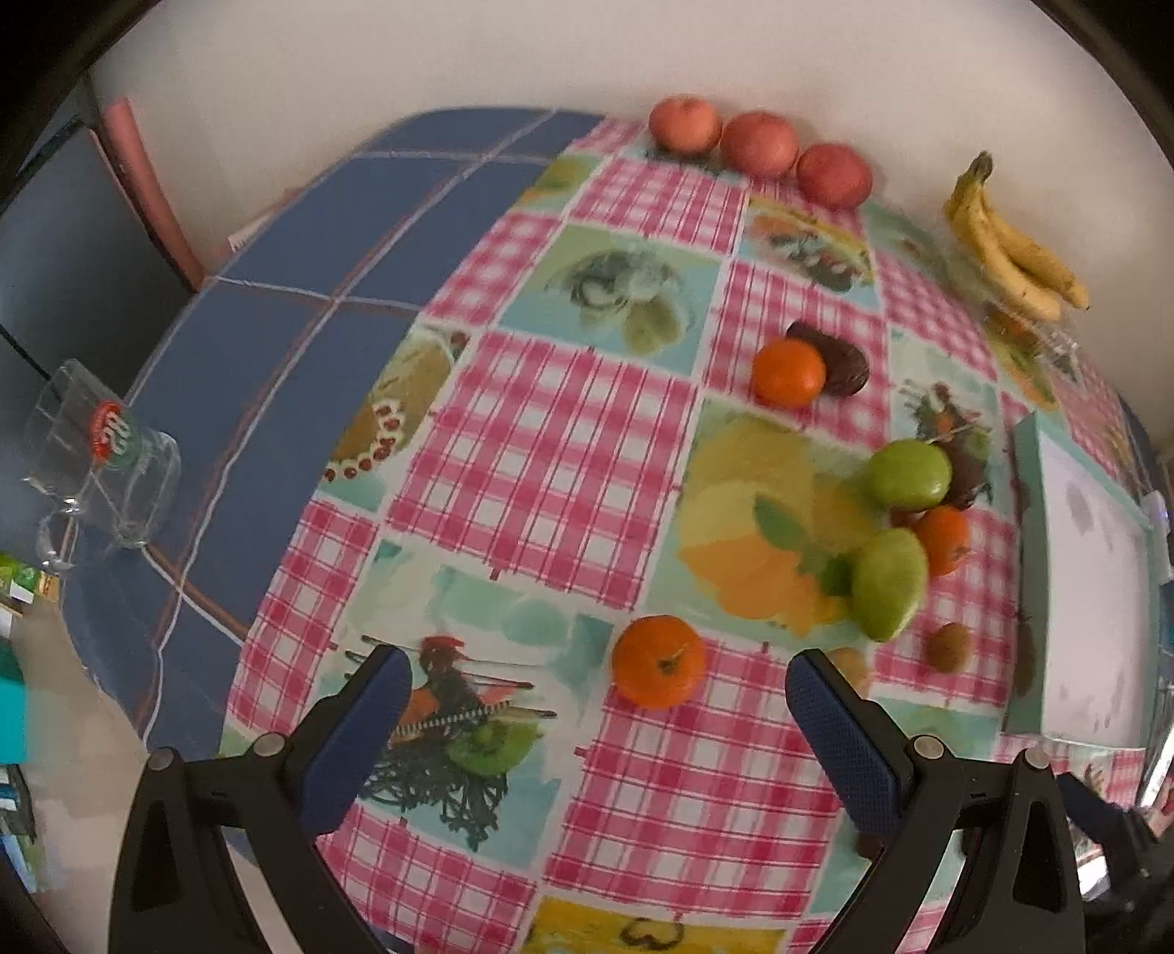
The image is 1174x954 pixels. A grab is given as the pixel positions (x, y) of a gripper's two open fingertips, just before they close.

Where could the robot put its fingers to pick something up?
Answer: [[734, 353], [827, 417]]

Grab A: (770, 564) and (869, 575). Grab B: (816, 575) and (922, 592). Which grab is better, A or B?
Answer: B

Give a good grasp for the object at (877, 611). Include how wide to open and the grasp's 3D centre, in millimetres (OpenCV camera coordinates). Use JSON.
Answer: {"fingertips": [[872, 522], [889, 662]], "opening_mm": 70, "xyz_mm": [139, 36, 184]}

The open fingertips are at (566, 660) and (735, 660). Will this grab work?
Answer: Yes

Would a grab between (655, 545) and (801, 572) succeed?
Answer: No

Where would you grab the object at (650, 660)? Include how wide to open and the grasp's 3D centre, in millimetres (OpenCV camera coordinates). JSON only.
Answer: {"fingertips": [[643, 594], [662, 732]], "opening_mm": 57, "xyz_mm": [24, 59, 173]}

